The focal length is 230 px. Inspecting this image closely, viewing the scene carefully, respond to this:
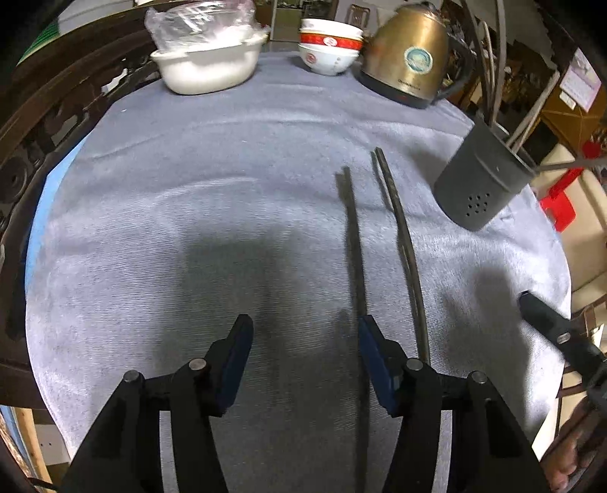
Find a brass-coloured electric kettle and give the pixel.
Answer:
[408, 59]

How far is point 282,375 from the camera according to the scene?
12.2 centimetres

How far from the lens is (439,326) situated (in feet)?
0.485

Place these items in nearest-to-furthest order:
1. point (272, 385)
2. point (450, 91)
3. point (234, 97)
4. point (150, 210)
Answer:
point (272, 385) < point (150, 210) < point (234, 97) < point (450, 91)

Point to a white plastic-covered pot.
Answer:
(209, 65)

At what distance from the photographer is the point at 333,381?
4.88 inches

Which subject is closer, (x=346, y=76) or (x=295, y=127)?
(x=295, y=127)

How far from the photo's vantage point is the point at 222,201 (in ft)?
0.551

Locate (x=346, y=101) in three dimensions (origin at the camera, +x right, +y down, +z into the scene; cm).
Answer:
(6.5, -23.6, 28.4)

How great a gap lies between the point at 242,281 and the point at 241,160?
0.382ft

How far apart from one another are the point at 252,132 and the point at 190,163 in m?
0.076

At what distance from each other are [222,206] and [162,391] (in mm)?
135

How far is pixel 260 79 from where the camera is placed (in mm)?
296

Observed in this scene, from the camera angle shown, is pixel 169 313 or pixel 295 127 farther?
pixel 295 127

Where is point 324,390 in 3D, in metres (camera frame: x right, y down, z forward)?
(0.013, 0.076, 0.121)

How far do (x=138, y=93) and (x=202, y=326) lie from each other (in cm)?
43.7

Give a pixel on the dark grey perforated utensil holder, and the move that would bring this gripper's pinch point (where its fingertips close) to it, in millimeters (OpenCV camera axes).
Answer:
(482, 186), offset (159, -100, 22)

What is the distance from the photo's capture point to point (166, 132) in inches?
8.10

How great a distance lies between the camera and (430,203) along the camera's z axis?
20.5cm

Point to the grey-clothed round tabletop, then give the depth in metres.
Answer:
(190, 197), 0.166 metres

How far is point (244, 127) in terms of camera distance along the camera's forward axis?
219 mm
